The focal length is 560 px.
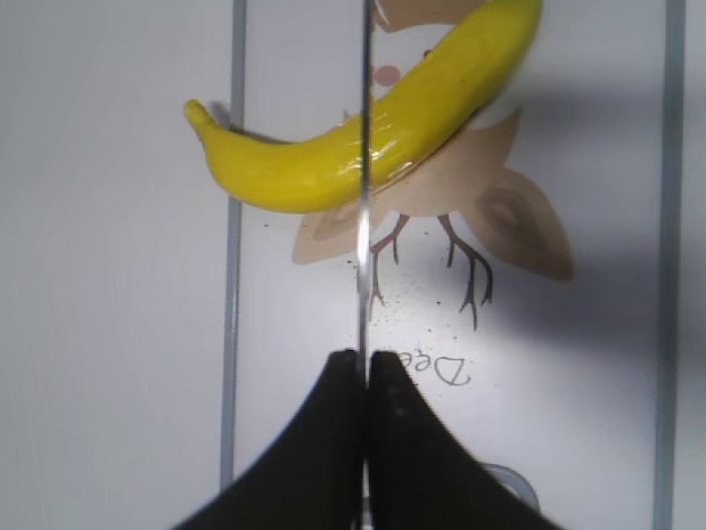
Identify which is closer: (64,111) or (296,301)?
(296,301)

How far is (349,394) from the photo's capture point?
9.8 cm

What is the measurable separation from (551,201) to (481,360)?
85 millimetres

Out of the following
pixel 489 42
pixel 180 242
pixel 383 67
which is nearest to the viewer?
pixel 489 42

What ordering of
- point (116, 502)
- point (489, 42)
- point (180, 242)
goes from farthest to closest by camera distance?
point (116, 502)
point (180, 242)
point (489, 42)

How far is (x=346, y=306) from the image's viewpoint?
29.7cm

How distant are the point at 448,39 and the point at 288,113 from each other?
0.095 m

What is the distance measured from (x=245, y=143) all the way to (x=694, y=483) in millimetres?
268

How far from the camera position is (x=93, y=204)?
0.344 metres

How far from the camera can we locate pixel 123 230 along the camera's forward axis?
0.339 m

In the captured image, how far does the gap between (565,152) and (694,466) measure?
0.513 ft

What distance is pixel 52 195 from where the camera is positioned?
0.352 metres

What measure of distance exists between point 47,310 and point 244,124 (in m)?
0.177

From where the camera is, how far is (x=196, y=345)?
32.9 cm

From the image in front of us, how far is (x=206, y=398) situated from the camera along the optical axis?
1.080 ft

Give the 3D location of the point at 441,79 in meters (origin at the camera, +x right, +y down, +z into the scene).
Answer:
(0.039, -0.082, 0.244)

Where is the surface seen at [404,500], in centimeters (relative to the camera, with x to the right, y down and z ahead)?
(0.6, 2.8, 6.9)

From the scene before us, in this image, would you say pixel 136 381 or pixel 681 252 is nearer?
pixel 681 252

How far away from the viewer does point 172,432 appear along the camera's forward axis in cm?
33.7

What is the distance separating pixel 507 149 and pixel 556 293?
0.239 ft

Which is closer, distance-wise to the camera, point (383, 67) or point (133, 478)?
point (383, 67)

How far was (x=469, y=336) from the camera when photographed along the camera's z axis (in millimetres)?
280

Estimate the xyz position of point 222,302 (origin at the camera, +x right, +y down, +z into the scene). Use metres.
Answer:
(-0.075, 0.022, 0.323)
